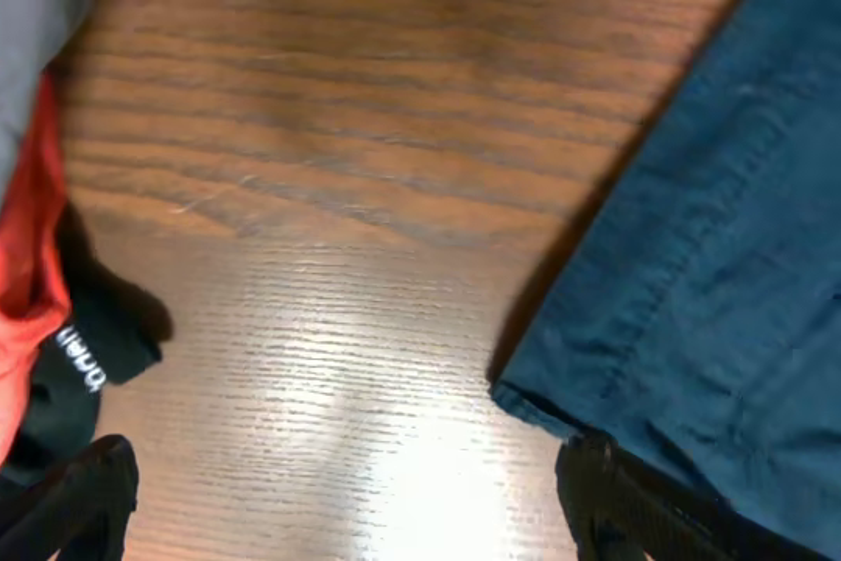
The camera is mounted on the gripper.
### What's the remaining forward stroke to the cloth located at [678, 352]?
10.4 centimetres ahead.

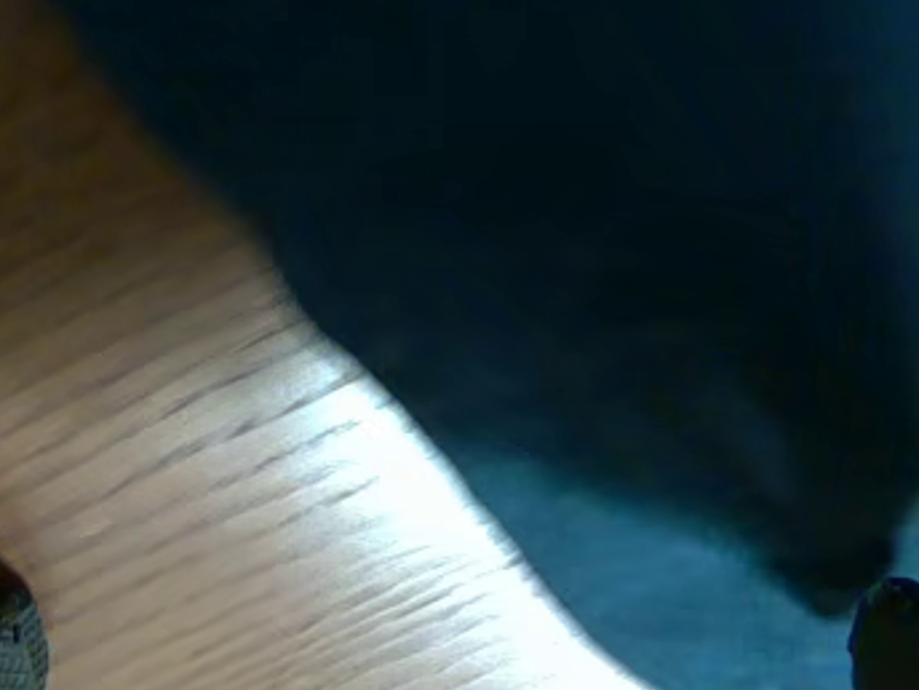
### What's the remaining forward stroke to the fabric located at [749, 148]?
1.3 centimetres ahead.

